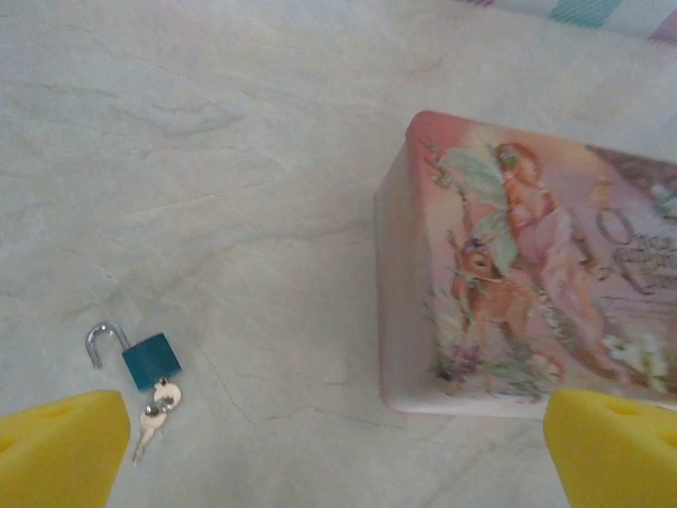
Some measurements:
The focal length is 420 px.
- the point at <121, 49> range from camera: 34.6 centimetres.
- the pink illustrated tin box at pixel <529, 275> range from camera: 22.5 centimetres.
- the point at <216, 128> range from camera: 33.1 centimetres.
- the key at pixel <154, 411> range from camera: 22.9 centimetres.
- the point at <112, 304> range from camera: 25.1 centimetres.
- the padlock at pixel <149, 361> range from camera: 23.2 centimetres.
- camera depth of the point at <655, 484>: 6.4 centimetres.
